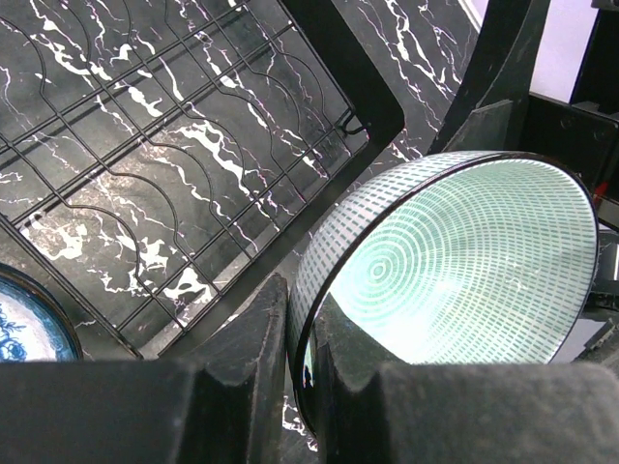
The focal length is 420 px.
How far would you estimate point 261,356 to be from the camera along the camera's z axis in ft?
0.262

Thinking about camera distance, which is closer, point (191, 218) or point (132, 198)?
point (132, 198)

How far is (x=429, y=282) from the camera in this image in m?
0.155

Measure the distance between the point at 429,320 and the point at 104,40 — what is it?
304 millimetres

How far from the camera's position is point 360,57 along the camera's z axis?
0.354 m

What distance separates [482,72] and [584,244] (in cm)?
8.1

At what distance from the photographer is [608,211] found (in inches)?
6.97

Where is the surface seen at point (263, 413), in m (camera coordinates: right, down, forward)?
(-0.008, 0.033, 0.075)

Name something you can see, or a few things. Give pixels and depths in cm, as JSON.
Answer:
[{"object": "mint-green patterned bowl", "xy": [473, 261], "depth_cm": 15.0}]

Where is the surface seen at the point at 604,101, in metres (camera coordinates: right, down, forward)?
(0.120, -0.053, 0.170)

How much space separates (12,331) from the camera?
20.8 cm

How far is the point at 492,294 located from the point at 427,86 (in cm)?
39.1

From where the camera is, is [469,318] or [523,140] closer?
[469,318]

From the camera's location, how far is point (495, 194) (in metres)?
0.129

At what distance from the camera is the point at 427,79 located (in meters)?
0.489

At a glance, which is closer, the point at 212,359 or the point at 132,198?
the point at 212,359

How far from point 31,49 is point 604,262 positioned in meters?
0.523

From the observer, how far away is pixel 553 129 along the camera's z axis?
0.180 meters
